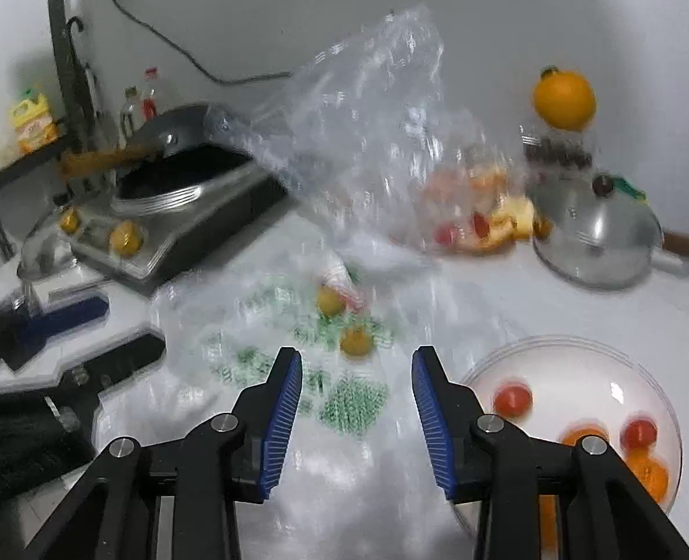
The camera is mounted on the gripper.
range offset the spot at pixel (133, 29) behind the spot at pixel (422, 437) (centimeters) ... 43.1
viewer distance to the spot at pixel (260, 403) (centimeters) ... 8.8
depth order the spot at pixel (249, 279) vs the spot at pixel (243, 440) - farther ... spot at pixel (249, 279)
depth at the spot at pixel (255, 124) (centimeters) ... 50.4
